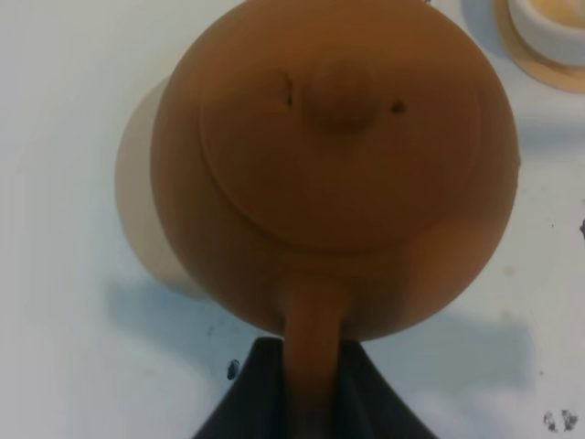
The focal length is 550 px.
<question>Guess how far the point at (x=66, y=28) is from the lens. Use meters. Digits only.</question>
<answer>0.303</answer>
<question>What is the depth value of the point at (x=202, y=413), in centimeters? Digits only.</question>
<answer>27.1</answer>
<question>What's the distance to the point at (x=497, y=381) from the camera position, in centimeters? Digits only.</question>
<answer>21.4</answer>
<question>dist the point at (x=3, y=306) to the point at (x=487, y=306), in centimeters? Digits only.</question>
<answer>27.2</answer>
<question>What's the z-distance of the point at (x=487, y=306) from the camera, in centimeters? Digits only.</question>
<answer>21.6</answer>
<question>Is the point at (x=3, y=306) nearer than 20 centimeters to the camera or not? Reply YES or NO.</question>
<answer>NO.</answer>
